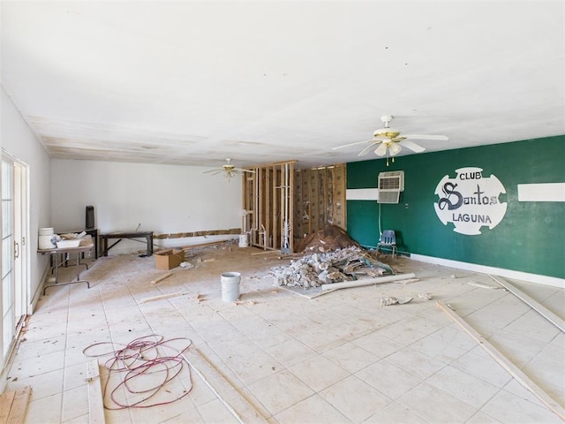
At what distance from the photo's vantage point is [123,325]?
139 inches

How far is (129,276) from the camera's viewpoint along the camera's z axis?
18.5ft

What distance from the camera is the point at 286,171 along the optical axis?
312 inches

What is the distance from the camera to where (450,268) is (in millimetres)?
6270

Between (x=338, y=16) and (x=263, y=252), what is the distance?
22.3ft

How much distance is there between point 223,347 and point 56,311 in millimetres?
2556

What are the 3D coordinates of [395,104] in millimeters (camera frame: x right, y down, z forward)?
(1218, -1151, 3217)

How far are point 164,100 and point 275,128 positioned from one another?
1.64 m

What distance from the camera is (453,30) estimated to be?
181 cm

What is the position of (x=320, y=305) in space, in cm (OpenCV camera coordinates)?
(52, 130, 419)

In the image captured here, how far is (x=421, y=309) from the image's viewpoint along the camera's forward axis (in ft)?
13.2

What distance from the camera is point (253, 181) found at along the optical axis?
9375mm

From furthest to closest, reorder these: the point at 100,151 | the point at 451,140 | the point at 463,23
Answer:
the point at 100,151, the point at 451,140, the point at 463,23

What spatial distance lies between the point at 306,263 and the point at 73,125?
4238 millimetres

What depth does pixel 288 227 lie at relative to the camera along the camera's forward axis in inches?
315

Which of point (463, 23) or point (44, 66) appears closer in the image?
point (463, 23)

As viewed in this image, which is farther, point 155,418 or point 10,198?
point 10,198

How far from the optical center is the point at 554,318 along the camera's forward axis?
3584 millimetres

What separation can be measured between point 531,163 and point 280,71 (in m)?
5.16

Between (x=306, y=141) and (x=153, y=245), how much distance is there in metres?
5.61

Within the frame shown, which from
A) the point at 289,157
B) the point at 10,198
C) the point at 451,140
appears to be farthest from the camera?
the point at 289,157

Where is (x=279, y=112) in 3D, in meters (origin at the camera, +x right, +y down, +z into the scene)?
(-0.04, -1.17, 3.53)

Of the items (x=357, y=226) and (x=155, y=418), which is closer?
(x=155, y=418)
